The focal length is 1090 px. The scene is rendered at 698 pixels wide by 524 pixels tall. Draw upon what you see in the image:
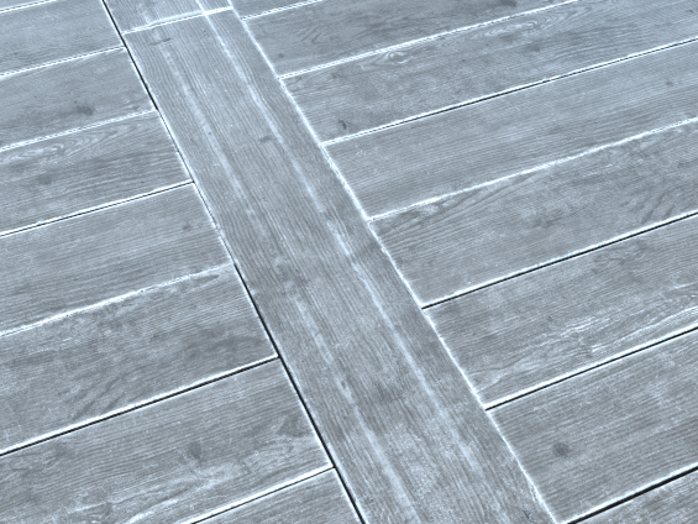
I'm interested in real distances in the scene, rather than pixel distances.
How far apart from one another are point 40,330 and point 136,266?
16 cm

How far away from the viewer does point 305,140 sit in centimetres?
169

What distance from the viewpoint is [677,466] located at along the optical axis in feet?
4.49

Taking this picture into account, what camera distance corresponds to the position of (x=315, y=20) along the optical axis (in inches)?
74.6

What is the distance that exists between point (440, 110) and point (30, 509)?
89cm

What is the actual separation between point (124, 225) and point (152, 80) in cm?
32

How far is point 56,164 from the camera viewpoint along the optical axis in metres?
1.63

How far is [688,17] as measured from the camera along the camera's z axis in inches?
77.2

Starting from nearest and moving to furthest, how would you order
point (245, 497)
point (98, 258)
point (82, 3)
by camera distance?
point (245, 497) < point (98, 258) < point (82, 3)

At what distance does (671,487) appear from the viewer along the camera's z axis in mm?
1349

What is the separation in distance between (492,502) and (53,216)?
0.74 meters

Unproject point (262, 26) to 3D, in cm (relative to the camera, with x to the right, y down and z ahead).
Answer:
(-15, -41, 188)

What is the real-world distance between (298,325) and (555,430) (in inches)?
14.1

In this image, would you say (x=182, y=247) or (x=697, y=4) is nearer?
(x=182, y=247)

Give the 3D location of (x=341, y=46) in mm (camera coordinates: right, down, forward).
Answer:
(-13, -372, 1853)

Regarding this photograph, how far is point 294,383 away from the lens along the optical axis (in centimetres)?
142

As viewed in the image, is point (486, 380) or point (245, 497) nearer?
point (245, 497)

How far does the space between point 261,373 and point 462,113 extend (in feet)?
1.95

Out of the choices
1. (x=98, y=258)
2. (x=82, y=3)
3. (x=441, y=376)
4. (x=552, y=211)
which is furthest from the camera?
(x=82, y=3)

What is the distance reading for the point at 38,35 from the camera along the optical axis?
1825 mm

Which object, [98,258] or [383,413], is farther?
[98,258]

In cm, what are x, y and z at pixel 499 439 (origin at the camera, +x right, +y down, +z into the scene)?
(19, 22, 137)

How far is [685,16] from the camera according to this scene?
196 cm
